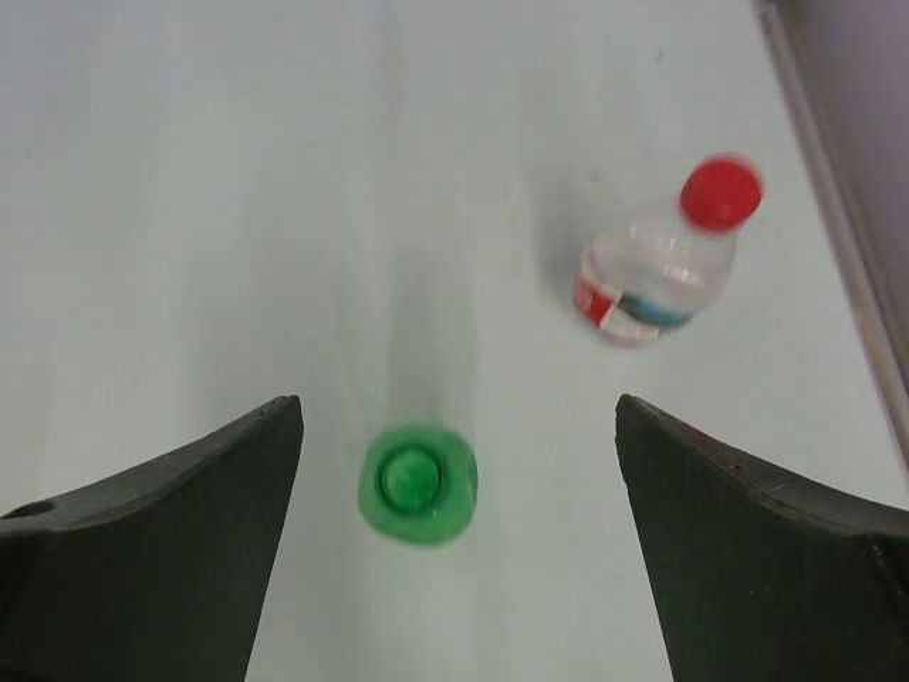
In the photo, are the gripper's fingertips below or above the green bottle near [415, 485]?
above

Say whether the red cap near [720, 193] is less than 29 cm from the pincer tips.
yes

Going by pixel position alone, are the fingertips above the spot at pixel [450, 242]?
no

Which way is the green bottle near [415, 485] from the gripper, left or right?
left

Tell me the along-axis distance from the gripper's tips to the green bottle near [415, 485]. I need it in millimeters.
12

